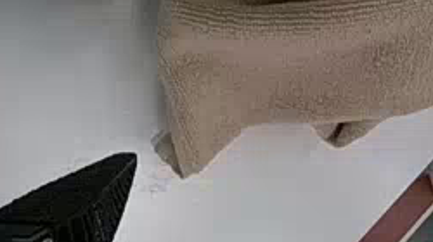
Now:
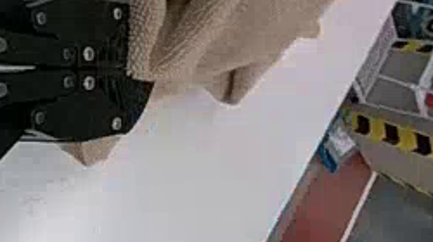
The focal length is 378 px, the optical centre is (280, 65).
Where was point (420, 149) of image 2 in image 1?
out of view
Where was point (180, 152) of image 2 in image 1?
[273, 182]
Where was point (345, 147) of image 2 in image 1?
hidden
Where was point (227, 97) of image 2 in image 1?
[333, 138]
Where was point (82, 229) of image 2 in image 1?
[169, 239]
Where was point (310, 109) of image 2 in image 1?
[409, 155]
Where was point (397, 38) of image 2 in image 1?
out of view
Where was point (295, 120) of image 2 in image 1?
[391, 164]
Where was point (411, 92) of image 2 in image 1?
out of view
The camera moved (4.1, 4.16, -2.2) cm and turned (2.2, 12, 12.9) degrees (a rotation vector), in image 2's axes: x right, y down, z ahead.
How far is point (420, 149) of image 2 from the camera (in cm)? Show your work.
Same point in image 1: out of view, so can't triangulate
Depth by eye ≈ 211.4 cm
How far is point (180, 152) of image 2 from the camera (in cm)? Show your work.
Same point in image 1: (273, 182)
Lens distortion: small
With the camera's turn undone = (273, 182) rotated by (-2.2, -12, -12.9) degrees = (222, 208)
Disparity in y = 208 − 152 = 56 px
Pixels from centre = 208 − 65 = 143 px
Depth = (focal length × move down − pixels from centre × move ahead) / disparity = (378 × 4.16 − 143 × (-2.2)) / 56 = (1572.48 − (-314.6)) / 56 = 1887.08 / 56 = 33.7 cm
